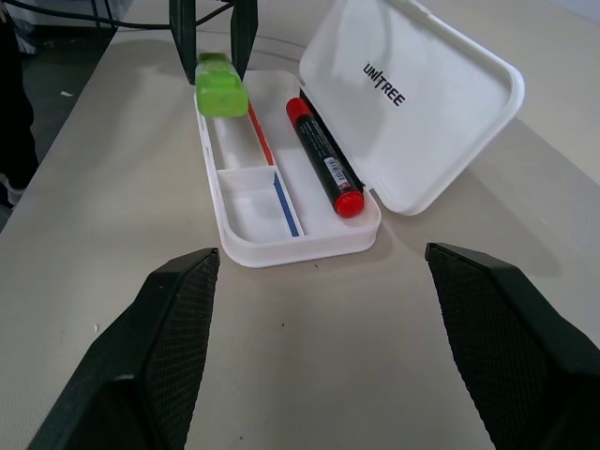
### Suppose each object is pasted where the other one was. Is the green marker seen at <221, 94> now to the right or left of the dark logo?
Right.

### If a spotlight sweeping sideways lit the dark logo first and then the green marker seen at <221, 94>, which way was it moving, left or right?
Left.

